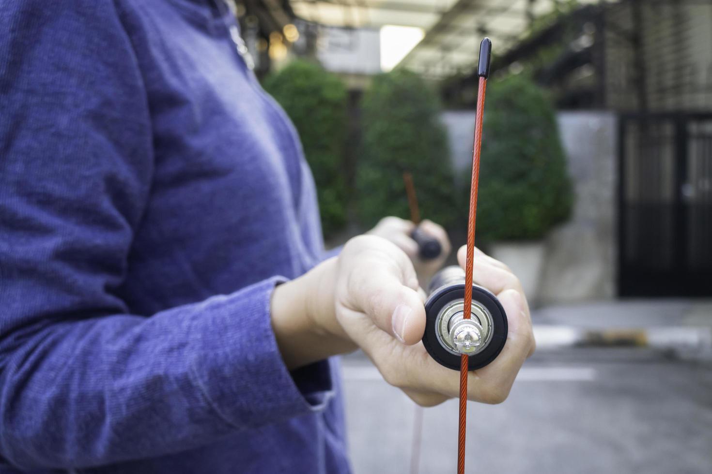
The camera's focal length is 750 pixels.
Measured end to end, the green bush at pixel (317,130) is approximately 1.1 m.
